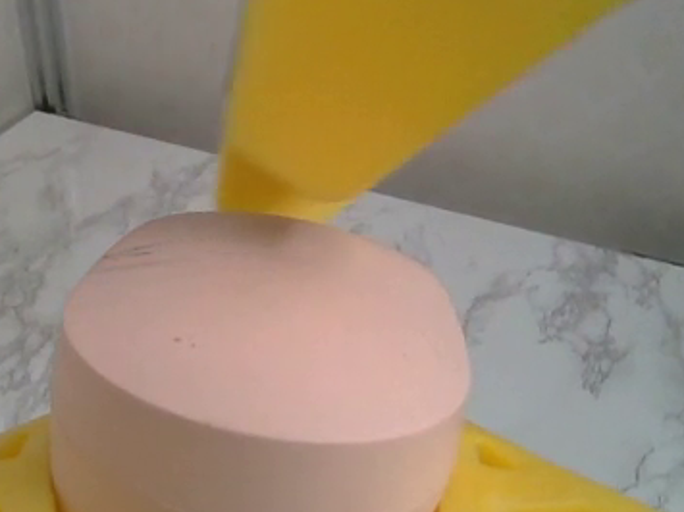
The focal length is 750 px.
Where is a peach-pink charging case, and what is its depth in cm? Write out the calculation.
Location: (259, 378)
Opposite edges: (53, 388), (450, 467)
Size in pixels = √((450 − 53)² + (467 − 388)²) = 405 px
Actual size ≈ 3.5 cm
Depth = focal length × actual size ÷ size in pixels = 750 × 3.5 ÷ 405 = 6.5 cm
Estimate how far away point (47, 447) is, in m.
0.077
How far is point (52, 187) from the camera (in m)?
0.716
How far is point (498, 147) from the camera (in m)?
0.712
